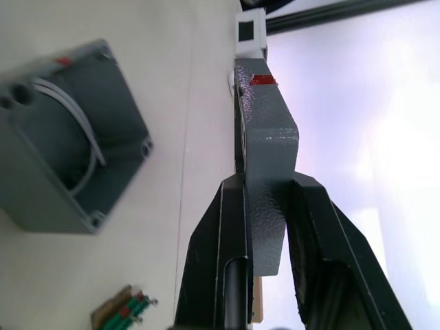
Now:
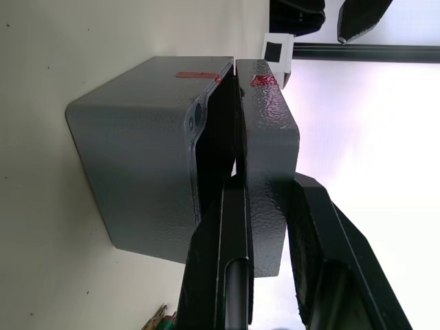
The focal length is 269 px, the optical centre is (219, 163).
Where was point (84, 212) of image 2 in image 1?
out of view
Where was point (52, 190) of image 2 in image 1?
out of view
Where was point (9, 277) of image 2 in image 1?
out of view
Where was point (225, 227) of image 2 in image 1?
on the gripper
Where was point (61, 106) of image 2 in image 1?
out of view
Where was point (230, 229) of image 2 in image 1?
on the gripper
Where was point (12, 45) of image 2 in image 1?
out of view
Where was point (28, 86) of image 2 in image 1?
out of view
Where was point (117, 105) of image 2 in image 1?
out of view
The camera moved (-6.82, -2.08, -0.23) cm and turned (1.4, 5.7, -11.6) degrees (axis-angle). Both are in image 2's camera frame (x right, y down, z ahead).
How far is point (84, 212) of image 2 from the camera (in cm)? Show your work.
In image 1: out of view, so can't triangulate
Depth ≈ 9.5 cm
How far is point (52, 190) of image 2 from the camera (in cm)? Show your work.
In image 1: out of view, so can't triangulate
Depth ≈ 7.9 cm
